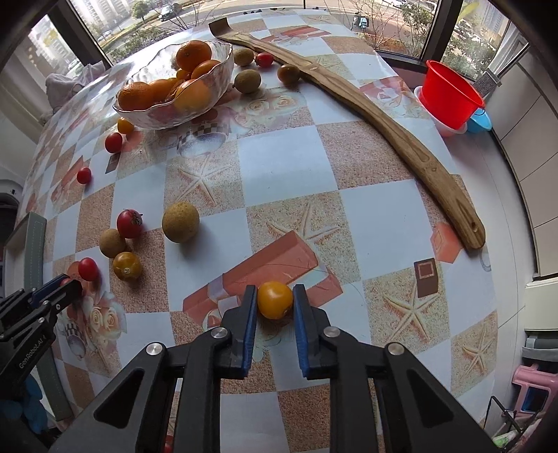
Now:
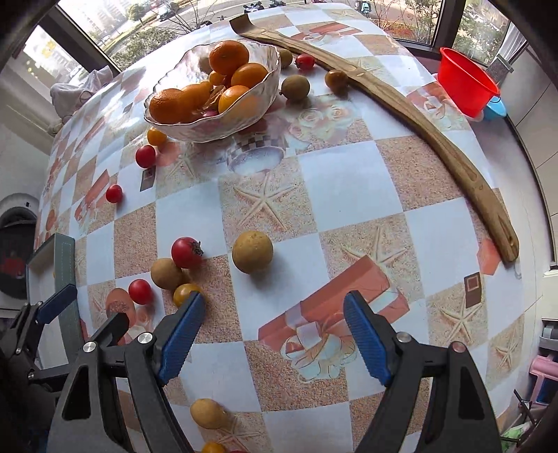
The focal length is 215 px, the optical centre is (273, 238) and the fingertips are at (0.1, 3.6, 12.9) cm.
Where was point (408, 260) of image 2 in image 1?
[341, 238]
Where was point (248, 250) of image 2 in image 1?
[172, 217]
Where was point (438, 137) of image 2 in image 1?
[385, 121]
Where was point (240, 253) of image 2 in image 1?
[165, 221]
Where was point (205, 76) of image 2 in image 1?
[174, 73]
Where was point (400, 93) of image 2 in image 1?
[352, 84]
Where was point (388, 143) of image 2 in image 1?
[330, 127]
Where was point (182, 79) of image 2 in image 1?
[152, 74]
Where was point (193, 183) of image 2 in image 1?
[147, 166]
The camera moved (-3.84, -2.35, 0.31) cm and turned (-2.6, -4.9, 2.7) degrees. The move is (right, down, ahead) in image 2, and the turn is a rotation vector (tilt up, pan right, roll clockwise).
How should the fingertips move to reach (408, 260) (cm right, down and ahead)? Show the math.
In image 1: (341, 238)
Lens distortion: too large to triangulate
Estimated depth ≈ 12.7 cm
Right of the camera ≈ 9.3 cm
Down from the camera ≈ 1.5 cm
Offset = (right, down, depth) - fingertips = (9.3, 1.5, 12.7) - (0.1, 3.6, 12.9) = (9.2, -2.1, -0.2) cm
Between the fingers? no
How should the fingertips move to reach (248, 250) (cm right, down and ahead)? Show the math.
In image 1: (172, 217)
Lens distortion: too large to triangulate
Estimated depth ≈ 12.6 cm
Right of the camera = (x - centre x) * depth / focal length = (248 - 273) * 12.6 / 215 = -1.5 cm
Down from the camera = (y - centre y) * depth / focal length = (250 - 238) * 12.6 / 215 = 0.7 cm
Offset = (right, down, depth) - fingertips = (-1.5, 0.7, 12.6) - (0.1, 3.6, 12.9) = (-1.6, -2.9, -0.3) cm
Between the fingers? no
